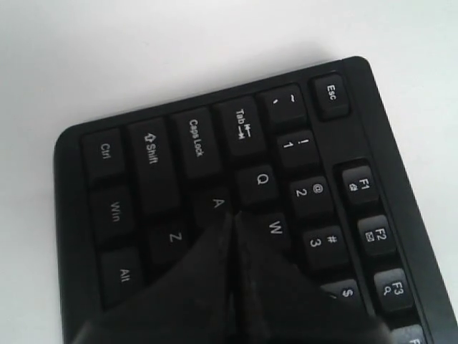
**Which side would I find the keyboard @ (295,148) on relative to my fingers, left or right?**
Right for the keyboard.

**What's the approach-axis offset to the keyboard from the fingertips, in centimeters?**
3.1 cm or so.

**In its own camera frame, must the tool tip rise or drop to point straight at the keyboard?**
Move up in the image.

